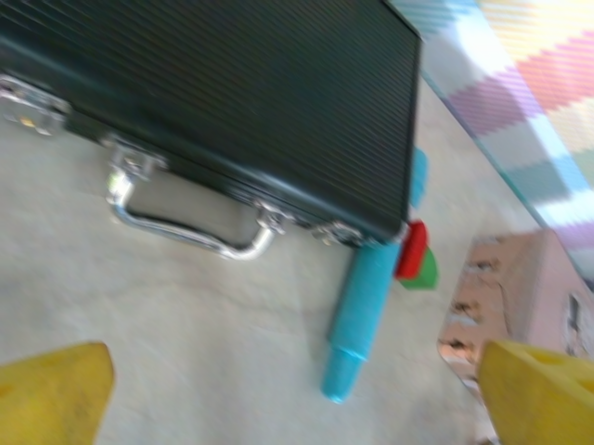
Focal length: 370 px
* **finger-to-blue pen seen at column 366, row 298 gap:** 21 cm.
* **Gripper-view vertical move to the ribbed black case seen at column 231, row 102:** Up.
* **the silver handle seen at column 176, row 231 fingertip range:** 16 cm.
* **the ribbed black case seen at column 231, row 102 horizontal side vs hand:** Left.
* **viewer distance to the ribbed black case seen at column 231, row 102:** 20 cm.
